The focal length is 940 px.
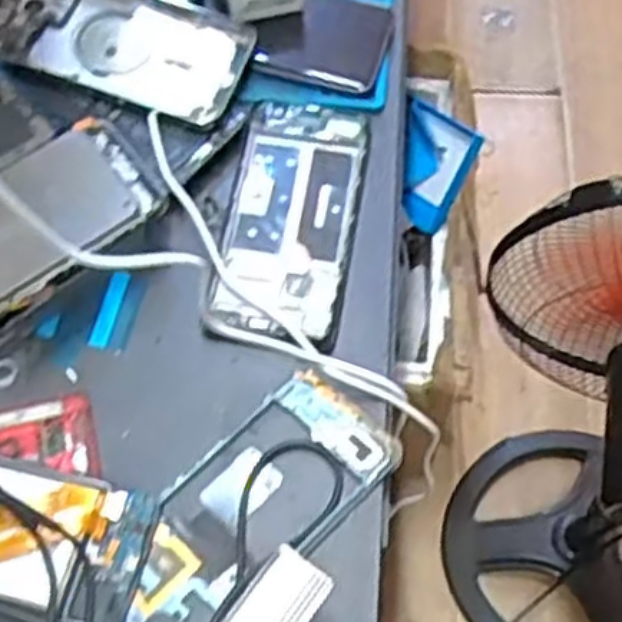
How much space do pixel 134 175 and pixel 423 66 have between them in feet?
2.531

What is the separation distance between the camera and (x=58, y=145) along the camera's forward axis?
1.729 feet

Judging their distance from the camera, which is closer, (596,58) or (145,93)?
(145,93)

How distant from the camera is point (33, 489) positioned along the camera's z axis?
1.497 feet

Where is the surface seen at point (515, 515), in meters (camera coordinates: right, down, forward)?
(0.271, 0.271, 1.229)

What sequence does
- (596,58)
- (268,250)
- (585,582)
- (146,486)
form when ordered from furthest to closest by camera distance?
1. (596,58)
2. (585,582)
3. (268,250)
4. (146,486)

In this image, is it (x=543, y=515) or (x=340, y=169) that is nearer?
(x=340, y=169)

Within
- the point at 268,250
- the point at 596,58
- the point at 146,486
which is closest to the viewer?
the point at 146,486

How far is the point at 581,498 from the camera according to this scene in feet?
3.956

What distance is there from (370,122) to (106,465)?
0.843 feet

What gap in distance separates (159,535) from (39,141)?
0.232 m

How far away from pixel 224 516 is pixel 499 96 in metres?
1.252

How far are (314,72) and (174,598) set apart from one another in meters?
0.328

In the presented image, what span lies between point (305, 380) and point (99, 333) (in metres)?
0.116

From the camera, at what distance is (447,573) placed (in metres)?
1.203

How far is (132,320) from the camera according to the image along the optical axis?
519mm

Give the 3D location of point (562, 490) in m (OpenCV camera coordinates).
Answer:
(0.336, 0.240, 1.239)

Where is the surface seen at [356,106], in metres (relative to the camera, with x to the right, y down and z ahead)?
(0.028, -0.125, 0.581)

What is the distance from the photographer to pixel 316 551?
0.462m

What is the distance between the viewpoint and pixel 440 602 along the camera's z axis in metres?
1.186

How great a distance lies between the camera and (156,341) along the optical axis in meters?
0.513

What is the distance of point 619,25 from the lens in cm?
162.8

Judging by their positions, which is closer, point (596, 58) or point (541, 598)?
point (541, 598)
